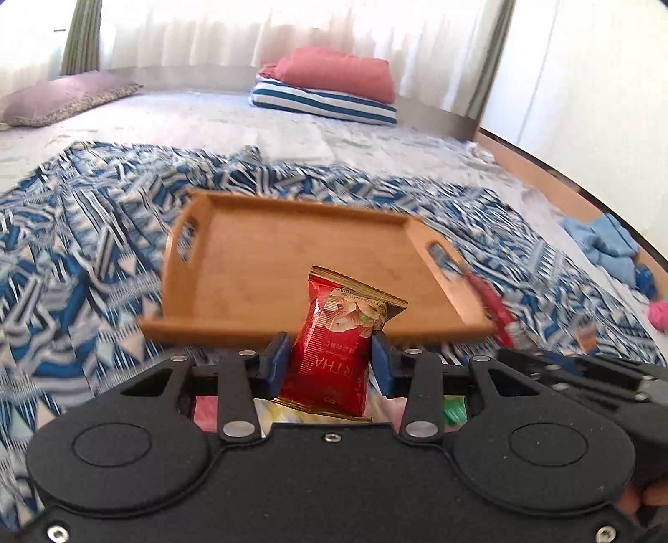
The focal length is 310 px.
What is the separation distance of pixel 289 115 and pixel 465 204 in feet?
2.471

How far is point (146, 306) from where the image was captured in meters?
0.257

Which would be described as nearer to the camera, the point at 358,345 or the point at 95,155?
the point at 358,345

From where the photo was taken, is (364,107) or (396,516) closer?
(396,516)

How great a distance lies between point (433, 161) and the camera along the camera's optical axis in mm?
987

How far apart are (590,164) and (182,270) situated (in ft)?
4.388

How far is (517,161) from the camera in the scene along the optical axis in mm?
1244

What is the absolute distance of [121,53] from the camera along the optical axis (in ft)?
3.526

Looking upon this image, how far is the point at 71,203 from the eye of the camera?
352 millimetres

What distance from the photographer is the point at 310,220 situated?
0.449 metres

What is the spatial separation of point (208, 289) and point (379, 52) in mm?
1633

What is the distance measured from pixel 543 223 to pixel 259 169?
79.8 cm

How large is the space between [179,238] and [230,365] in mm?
258

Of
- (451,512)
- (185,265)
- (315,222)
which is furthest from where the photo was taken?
(315,222)

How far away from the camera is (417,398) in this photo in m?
0.072

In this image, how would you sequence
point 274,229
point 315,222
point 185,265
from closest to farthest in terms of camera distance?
point 185,265 < point 274,229 < point 315,222

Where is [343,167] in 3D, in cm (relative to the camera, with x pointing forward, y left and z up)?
(68.2, -2.5, 21.6)

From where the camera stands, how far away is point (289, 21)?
3.999 feet

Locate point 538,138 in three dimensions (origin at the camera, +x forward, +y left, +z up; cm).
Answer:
(108.2, -91.7, 55.7)

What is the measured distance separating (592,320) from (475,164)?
34.33 inches

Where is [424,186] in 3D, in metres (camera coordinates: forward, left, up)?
(0.726, -0.227, 0.189)

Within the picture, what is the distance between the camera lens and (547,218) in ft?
2.709

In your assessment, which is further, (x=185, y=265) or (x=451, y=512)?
(x=185, y=265)
